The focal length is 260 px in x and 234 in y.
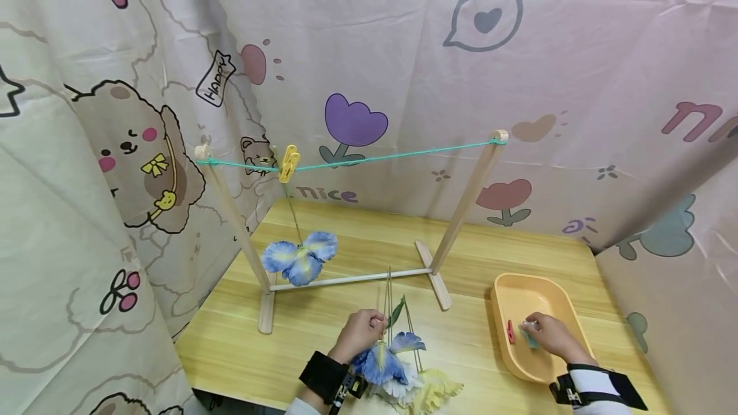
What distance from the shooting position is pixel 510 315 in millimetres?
619

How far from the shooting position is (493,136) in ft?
1.267

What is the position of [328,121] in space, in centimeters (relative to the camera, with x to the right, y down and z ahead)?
(-8.4, -22.0, 60.2)

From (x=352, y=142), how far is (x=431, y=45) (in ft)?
0.878

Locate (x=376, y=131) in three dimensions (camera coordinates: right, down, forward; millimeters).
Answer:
(25, -195, 602)

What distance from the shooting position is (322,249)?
0.527 metres

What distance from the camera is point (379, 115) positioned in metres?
0.573

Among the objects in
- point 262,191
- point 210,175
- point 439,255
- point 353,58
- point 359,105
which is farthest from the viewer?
point 262,191

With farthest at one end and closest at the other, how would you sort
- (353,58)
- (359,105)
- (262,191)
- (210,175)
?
(262,191), (359,105), (353,58), (210,175)

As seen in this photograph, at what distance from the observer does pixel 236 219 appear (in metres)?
0.717

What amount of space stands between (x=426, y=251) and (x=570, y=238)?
0.459 m

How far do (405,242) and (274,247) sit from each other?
0.408 metres

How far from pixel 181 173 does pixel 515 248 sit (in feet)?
2.877

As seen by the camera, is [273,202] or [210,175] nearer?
[210,175]

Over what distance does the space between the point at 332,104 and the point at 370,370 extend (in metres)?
0.580

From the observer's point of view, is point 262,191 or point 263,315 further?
point 262,191

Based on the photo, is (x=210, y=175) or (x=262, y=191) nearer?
(x=210, y=175)

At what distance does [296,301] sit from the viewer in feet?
2.139

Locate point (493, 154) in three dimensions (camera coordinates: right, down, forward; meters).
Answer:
(0.192, -0.088, 0.393)

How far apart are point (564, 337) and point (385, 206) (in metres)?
0.557

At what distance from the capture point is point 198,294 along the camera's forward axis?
2.015 ft

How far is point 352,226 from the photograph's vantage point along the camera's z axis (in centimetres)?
83.1

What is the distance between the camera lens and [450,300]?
64.4 centimetres
